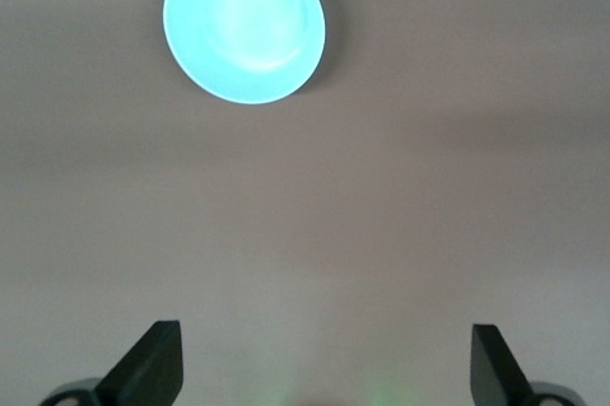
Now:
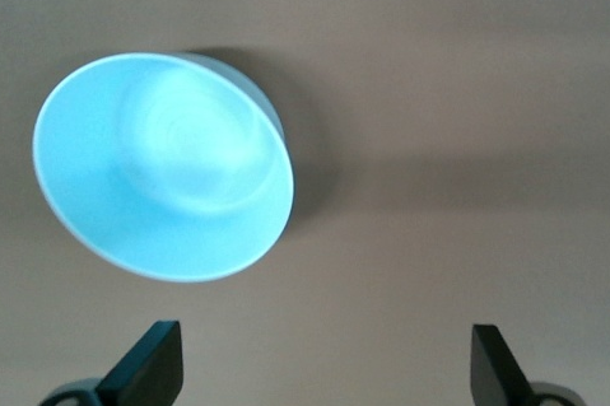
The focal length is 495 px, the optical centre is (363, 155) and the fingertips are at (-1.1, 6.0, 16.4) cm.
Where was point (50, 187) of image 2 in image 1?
[169, 30]
